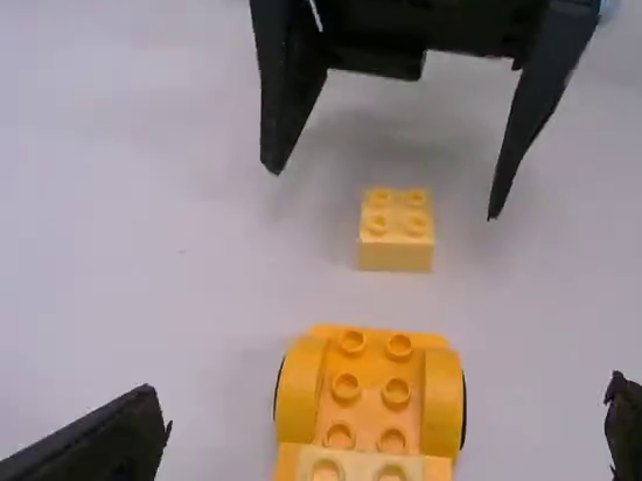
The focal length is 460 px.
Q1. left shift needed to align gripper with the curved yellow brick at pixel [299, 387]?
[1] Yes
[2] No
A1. [1]

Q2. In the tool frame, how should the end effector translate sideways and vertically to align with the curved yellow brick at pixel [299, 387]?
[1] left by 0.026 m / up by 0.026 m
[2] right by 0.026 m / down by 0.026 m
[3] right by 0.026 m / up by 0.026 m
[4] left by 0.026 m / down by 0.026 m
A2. [4]

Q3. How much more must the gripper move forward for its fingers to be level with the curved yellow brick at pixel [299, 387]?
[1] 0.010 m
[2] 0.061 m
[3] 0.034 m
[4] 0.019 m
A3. [3]

